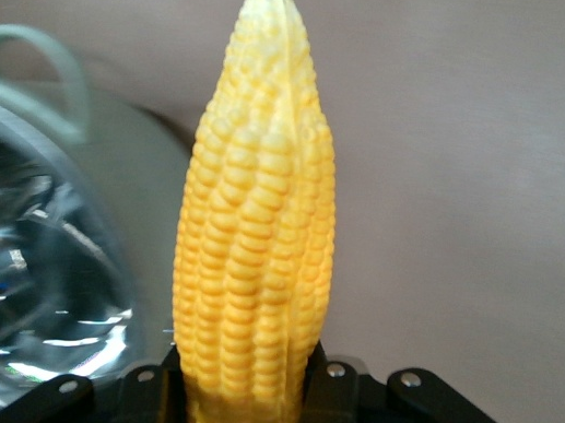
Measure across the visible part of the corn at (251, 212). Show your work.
Physical span ≈ 3.9 cm
Opposite edges: (182, 207), (333, 219)
Span in pixels = √((333 - 182)² + (219 - 207)²) = 151 px
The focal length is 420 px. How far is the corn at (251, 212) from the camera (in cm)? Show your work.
Depth = focal length · physical span / span in pixels = 420 · 3.9 / 151 = 10.8 cm
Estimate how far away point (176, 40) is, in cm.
30.4
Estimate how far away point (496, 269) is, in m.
0.292
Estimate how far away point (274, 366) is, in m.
0.110
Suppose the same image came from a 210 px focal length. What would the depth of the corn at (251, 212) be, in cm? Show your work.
Depth = focal length · physical span / span in pixels = 210 · 3.9 / 151 = 5.4 cm
